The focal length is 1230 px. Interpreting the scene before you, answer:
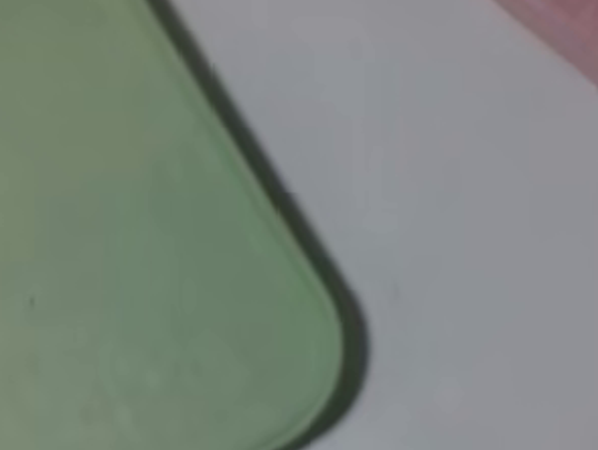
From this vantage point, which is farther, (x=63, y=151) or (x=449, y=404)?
(x=63, y=151)

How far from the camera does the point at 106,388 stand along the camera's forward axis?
39.7 centimetres

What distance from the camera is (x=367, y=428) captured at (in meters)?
0.379

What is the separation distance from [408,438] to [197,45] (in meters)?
0.150

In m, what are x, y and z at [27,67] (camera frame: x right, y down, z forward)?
(-0.092, -0.053, 0.428)

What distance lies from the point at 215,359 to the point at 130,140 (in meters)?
0.080

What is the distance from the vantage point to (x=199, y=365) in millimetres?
392

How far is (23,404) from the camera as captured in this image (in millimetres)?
402

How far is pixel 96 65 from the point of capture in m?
0.423

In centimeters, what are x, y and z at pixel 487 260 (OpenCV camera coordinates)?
(5.9, 1.1, 38.3)

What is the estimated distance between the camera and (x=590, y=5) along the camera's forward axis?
1.230 ft

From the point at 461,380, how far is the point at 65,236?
13.9 cm

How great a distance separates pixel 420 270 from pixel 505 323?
32 mm

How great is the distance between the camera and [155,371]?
0.395 metres

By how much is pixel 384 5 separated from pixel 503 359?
0.408 ft

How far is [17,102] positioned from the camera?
42.6 centimetres

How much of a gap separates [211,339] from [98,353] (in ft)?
0.125

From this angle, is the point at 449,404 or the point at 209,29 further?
the point at 209,29

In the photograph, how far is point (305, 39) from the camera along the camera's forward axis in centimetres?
41.3

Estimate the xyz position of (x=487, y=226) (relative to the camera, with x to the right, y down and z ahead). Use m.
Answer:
(0.059, 0.000, 0.386)
